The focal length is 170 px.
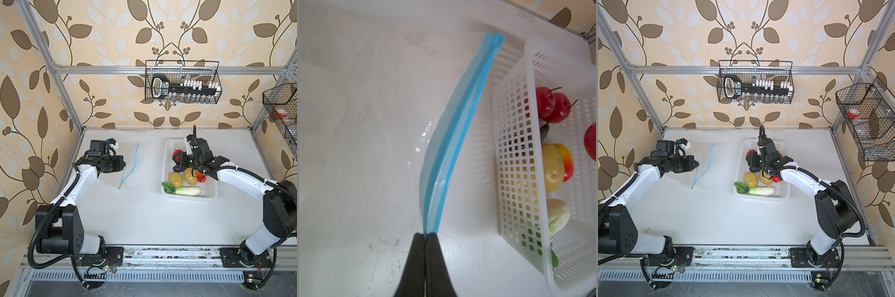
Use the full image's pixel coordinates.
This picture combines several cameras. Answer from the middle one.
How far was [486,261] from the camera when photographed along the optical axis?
303mm

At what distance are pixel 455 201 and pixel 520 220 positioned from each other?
10.1 centimetres

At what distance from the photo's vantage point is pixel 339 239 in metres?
0.18

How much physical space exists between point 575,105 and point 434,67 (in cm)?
34.2

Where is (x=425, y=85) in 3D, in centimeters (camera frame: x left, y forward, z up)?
(3.8, 27.5, 9.9)

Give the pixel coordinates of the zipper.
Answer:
(456, 129)

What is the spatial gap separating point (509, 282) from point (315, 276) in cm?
32.1

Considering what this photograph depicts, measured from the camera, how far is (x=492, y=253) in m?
0.31

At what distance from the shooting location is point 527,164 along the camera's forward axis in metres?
0.26

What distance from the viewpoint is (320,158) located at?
0.598 feet

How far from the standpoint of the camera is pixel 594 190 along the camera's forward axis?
0.39 meters

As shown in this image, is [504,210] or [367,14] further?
[504,210]

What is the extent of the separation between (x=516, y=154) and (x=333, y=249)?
286mm

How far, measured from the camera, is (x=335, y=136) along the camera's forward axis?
19.4 centimetres

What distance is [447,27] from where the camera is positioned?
31.6 cm

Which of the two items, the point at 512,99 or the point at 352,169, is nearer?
the point at 352,169

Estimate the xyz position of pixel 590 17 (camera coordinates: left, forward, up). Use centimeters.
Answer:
(-46.1, 60.7, 40.3)

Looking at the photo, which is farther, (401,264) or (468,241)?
(468,241)
